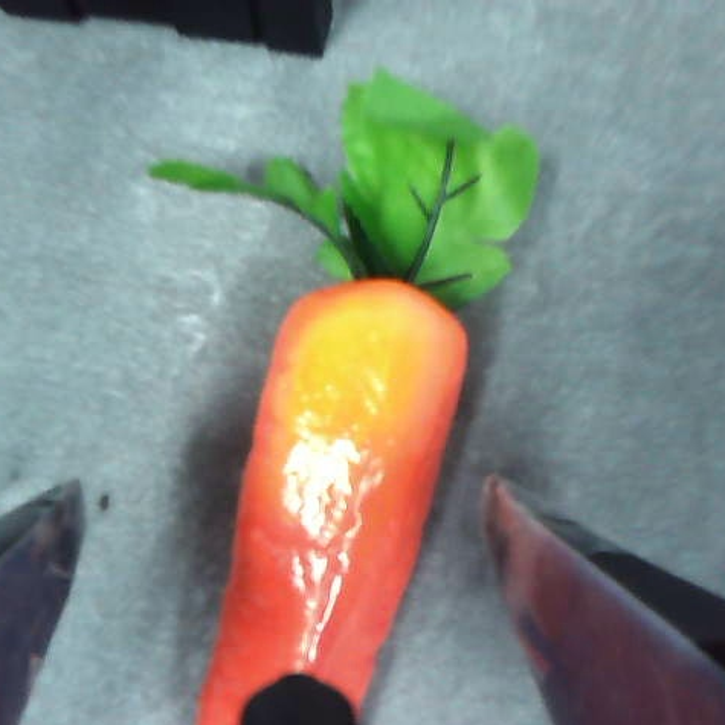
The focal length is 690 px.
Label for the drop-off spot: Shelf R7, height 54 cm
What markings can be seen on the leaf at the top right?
Dark, branching vein-like lines
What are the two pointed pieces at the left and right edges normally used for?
They look like gripper fingers, used for grasping and picking things up.
Aligning with the carrot at (342, 475). Lateral correction? Vertical correction? I need it in centimetres. Use signs: + is right and up.
[+1, +1]
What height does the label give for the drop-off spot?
54 cm
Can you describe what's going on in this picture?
A shiny orange-red toy carrot with green leaves lies on a grey surface. The tips of two gripper fingers show on either side of it, and a rounded black part covers its lower end. Part of a black object is visible at the top left.
